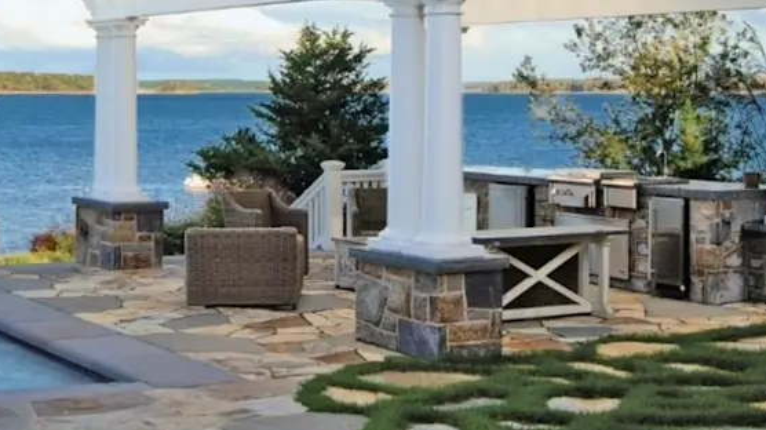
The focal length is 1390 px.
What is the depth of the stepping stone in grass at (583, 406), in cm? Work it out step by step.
Opposite edges: (546, 404), (618, 406)
Real span ≈ 35.7 cm
Span in pixels = √((618 − 546)² + (406 − 404)²) = 72 px
Depth = focal length × real span / span in pixels = 1390 × 35.7 / 72 = 689.2 cm
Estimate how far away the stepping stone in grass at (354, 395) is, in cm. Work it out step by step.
Opposite edges: (324, 389), (390, 397)
Real span ≈ 33.9 cm
Span in pixels = √((390 − 324)² + (397 − 389)²) = 66 px
Depth = focal length × real span / span in pixels = 1390 × 33.9 / 66 = 714.0 cm
